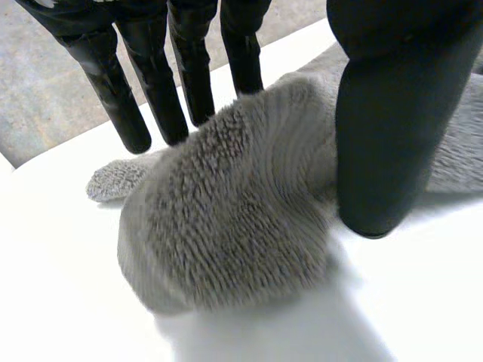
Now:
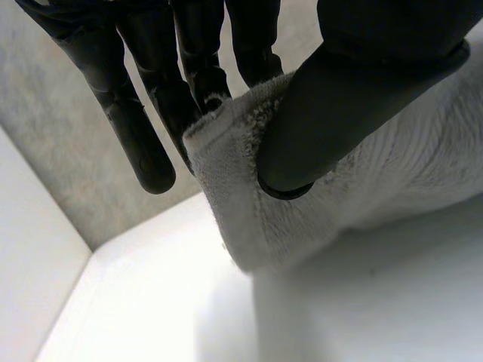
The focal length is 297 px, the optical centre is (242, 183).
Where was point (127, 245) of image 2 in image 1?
[52, 159]
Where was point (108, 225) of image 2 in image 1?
[32, 140]
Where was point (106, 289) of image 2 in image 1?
[21, 200]
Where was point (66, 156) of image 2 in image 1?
out of view
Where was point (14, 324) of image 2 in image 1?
out of view
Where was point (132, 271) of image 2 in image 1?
[52, 181]
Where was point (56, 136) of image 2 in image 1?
out of view
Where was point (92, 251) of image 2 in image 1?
[16, 168]
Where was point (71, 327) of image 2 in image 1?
out of view
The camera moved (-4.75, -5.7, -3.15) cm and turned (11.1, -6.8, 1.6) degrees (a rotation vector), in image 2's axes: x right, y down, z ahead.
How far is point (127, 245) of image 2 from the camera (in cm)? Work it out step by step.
Match in image 1: (52, 159)
Lens distortion: small
With the camera's turn undone = (52, 159) rotated by (-11.1, 6.8, -1.6) degrees = (98, 221)
Parallax in x = 98 - 127 = -29 px
Pixels from centre = 98 - 242 = -144 px
Depth = (focal length * move right - pixels from centre * move ahead) / parallax = (297 * (-4.75) - (-144) * (-3.15)) / (-29) = (-1410.75 - 453.6) / (-29) = -1864.35 / (-29) = 64.3 cm
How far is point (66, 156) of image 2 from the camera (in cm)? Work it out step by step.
Match in image 1: out of view, so can't triangulate
Depth: about 65.6 cm
